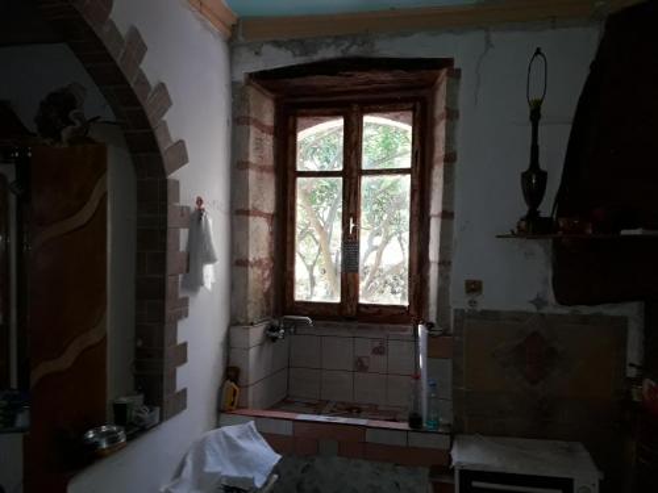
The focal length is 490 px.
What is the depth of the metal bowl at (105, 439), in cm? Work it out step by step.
Edges: (85, 443), (125, 432)
Real span ≈ 14.7 cm
Span in pixels = sqrt((125 - 85)^2 + (443 - 432)^2) = 41 px
Depth = focal length * real span / span in pixels = 490 * 14.7 / 41 = 175.7 cm
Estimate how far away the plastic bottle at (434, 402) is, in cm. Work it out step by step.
Edges: (433, 380), (433, 430)
Real span ≈ 24.7 cm
Span in pixels = 430 - 380 = 50 px
Depth = focal length * real span / span in pixels = 490 * 24.7 / 50 = 242.1 cm
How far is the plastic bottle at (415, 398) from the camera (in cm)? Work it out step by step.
Edges: (415, 373), (415, 429)
Real span ≈ 27.8 cm
Span in pixels = 429 - 373 = 56 px
Depth = focal length * real span / span in pixels = 490 * 27.8 / 56 = 243.2 cm
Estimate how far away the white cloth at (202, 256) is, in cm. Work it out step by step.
Edges: (203, 209), (194, 293)
Real span ≈ 38.0 cm
Span in pixels = sqrt((203 - 194)^2 + (293 - 209)^2) = 84 px
Depth = focal length * real span / span in pixels = 490 * 38.0 / 84 = 221.7 cm
